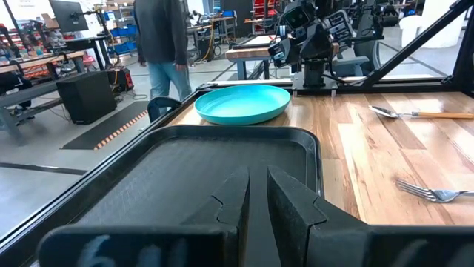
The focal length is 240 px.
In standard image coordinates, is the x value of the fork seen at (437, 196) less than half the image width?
No
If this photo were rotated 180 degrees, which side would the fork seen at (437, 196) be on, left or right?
Left
